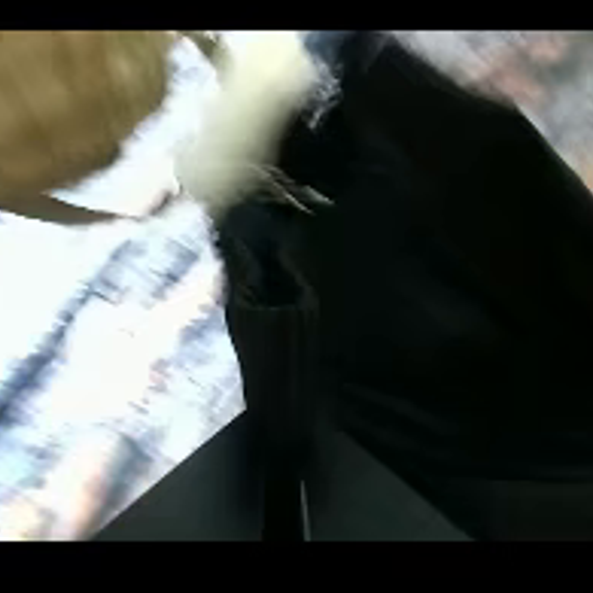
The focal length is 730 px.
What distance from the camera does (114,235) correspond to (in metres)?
0.327

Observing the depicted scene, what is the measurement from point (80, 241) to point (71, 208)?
15 mm

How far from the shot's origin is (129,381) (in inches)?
12.86

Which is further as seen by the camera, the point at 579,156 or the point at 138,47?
the point at 579,156

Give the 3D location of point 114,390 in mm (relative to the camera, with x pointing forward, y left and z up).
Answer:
(324, 82, -42)

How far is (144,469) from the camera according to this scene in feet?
1.069

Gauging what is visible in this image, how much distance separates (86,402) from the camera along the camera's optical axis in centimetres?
31.9

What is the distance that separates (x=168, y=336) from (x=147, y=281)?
2.7 cm

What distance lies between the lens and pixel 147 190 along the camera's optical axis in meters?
0.328

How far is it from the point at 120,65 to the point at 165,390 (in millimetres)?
143

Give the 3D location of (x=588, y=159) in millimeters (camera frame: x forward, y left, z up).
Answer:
(436, -172, 81)

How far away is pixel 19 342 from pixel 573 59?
13.82 inches

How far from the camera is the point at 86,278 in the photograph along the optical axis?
0.321m

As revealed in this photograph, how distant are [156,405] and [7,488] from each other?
0.071 metres

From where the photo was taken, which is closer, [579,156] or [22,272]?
[22,272]

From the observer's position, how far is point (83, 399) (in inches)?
12.55

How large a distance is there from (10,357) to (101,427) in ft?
0.163

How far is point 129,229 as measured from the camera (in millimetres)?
329

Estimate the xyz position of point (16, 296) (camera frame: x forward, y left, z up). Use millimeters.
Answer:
(309, 120, 0)

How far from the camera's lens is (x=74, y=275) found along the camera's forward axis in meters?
0.319
